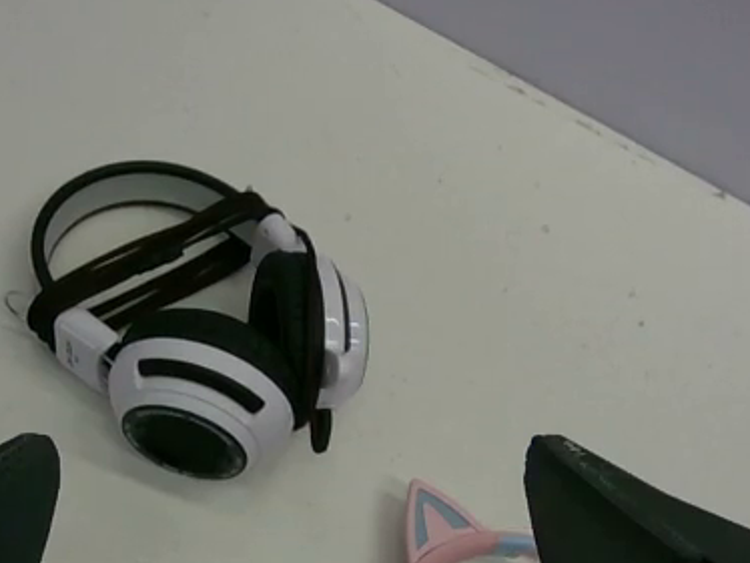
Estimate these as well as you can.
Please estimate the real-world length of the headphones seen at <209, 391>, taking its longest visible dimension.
21.3 centimeters

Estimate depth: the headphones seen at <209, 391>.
36.5 centimeters

